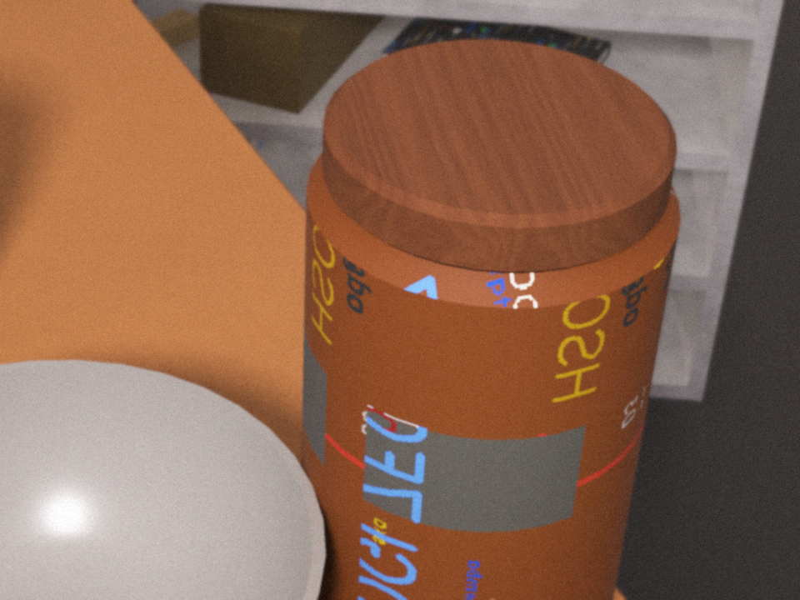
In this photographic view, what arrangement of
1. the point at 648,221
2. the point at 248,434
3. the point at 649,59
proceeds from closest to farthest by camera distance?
the point at 648,221 → the point at 248,434 → the point at 649,59

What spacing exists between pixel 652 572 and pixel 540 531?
1167 millimetres

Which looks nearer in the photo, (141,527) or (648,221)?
(648,221)

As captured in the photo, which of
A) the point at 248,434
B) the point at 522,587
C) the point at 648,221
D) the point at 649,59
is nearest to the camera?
the point at 648,221

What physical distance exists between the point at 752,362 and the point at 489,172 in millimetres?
1469

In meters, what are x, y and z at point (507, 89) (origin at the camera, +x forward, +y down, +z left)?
(0.387, -0.048, -0.025)

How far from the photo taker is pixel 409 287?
1.172 feet

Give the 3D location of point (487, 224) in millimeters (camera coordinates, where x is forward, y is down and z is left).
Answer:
(346, -15, -18)

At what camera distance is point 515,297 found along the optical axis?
0.354 metres

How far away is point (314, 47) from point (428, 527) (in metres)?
1.211

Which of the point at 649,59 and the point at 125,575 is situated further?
the point at 649,59

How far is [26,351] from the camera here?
21.43 inches

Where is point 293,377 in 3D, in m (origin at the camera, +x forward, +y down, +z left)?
(0.540, 0.025, 0.034)

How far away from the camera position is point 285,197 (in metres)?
0.622

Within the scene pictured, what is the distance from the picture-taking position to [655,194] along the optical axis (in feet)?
1.185

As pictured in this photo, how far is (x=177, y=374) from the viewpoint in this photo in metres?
0.539

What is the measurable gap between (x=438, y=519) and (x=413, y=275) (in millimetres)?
66

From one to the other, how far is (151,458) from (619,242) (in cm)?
16.2

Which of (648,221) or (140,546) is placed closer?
(648,221)

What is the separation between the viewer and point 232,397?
0.531 meters

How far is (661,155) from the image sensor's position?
36.7 centimetres

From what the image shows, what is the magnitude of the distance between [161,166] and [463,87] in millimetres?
270

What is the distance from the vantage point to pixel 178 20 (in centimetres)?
166.4
